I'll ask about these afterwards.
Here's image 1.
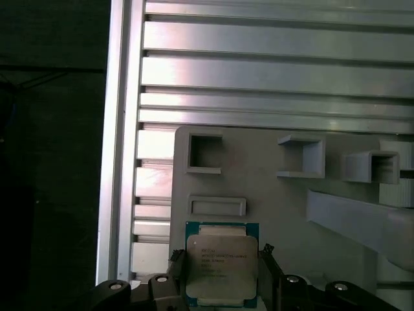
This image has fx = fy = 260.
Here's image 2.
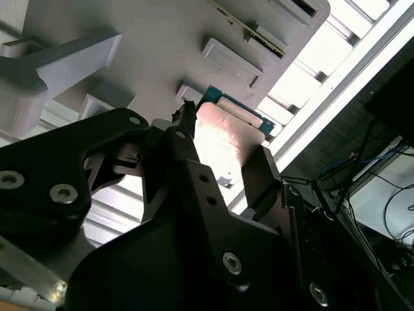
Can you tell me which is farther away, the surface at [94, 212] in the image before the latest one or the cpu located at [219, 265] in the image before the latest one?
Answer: the surface at [94, 212] in the image before the latest one
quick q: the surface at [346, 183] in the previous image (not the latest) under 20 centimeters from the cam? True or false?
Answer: false
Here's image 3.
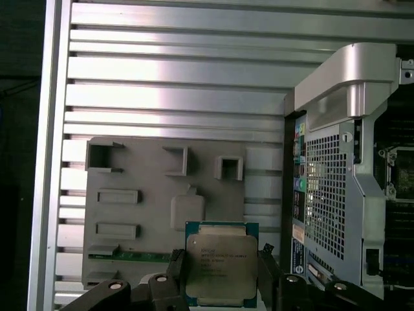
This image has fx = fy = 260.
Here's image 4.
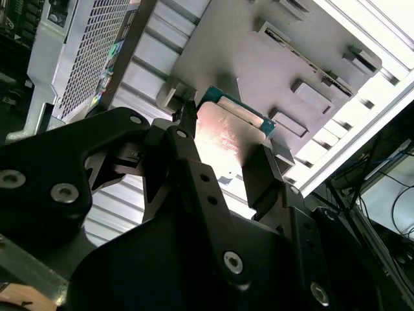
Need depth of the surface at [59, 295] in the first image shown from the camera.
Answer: 110.1 centimeters
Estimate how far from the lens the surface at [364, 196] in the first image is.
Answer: 26.9 centimeters
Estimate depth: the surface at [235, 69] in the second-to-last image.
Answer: 36.5 centimeters
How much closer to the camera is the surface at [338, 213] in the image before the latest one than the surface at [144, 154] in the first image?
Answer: 4.7 centimeters
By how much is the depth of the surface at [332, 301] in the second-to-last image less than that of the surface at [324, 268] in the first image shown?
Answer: 16.3 centimeters
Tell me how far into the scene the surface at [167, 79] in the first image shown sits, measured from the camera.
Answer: 27.7 centimeters
